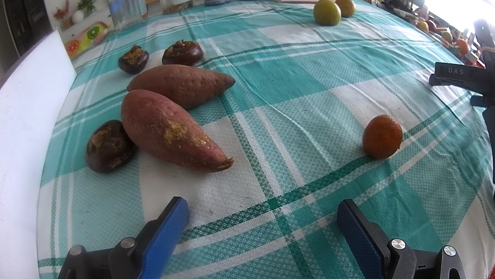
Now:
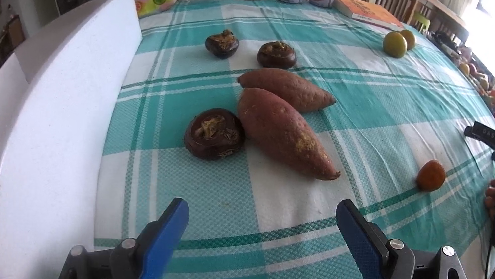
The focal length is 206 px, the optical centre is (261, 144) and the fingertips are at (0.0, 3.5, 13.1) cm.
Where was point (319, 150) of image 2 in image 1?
[194, 137]
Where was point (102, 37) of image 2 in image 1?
[31, 82]
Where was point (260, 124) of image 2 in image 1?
[131, 124]
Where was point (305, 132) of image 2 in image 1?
[174, 120]
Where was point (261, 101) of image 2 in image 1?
[131, 101]
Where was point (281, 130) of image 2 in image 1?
[146, 125]
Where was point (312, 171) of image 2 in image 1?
[191, 163]
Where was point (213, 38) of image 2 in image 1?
[123, 57]
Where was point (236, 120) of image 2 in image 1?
[121, 127]
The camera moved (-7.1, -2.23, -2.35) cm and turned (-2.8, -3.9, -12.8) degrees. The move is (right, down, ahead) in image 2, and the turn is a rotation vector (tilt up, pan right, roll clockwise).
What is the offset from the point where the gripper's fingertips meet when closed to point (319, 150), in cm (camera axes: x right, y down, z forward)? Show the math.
Same point in image 1: (194, 137)
Lens distortion: small
Corrected for the turn = (194, 137) rotated by (2.8, 3.9, 12.8) degrees = (213, 114)
Parallax in x = 213 - 319 = -106 px
Pixels from centre = 213 - 261 = -48 px
Depth = (focal length * move right - pixels from centre * move ahead) / parallax = (206 * (-7.1) - (-48) * (-2.35)) / (-106) = (-1462.6 - 112.8) / (-106) = -1575.4 / (-106) = 14.9 cm
Right of the camera = (x - centre x) * depth / focal length = (319 - 261) * 14.9 / 206 = 4.2 cm
Down from the camera = (y - centre y) * depth / focal length = (150 - 144) * 14.9 / 206 = 0.4 cm
From the fingertips = (right, down, depth) - fingertips = (4.2, 0.4, 14.9) - (0.0, 3.5, 13.1) = (4.2, -3.1, 1.8) cm
Between the fingers? no
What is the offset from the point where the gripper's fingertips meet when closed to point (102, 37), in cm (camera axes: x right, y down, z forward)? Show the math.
Same point in image 1: (31, 82)
Lens distortion: too large to triangulate
Estimated depth: about 14.7 cm
Right of the camera: about -16.9 cm
Down from the camera: about -11.4 cm
From the fingertips = (right, down, depth) - fingertips = (-16.9, -11.4, 14.7) - (0.0, 3.5, 13.1) = (-16.9, -14.9, 1.6) cm
Between the fingers? no
